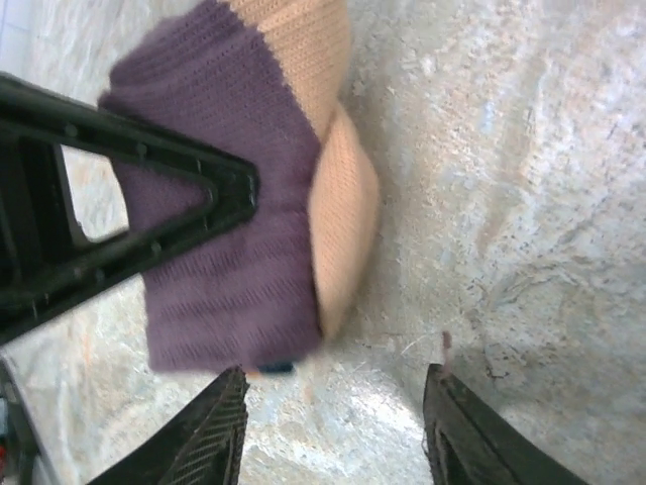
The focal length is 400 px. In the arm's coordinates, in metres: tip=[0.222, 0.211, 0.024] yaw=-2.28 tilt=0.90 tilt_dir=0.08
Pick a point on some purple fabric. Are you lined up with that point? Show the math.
Purple fabric: at (232, 302)
Where the gripper would land if lowered vertically: (381, 375)
Error right in the picture: about -0.029 m
Error up in the picture: about 0.020 m
Picture right, in the arm's axes = (cos(yaw), sin(yaw)) = (cos(-2.28), sin(-2.28)) = (-0.651, -0.759)
Picture up, in the arm's axes = (-sin(yaw), cos(yaw)) = (0.759, -0.651)
Move = error right * picture right + error up * picture up = -0.029 * (-0.651, -0.759) + 0.020 * (0.759, -0.651) = (0.034, 0.009) m
Goal = tip + move = (0.222, 0.211) + (0.034, 0.009) = (0.256, 0.220) m
Length of the move = sqrt(0.034^2 + 0.009^2) = 0.035 m
Lined up (within 0.02 m)? 0.035 >= 0.02, so no
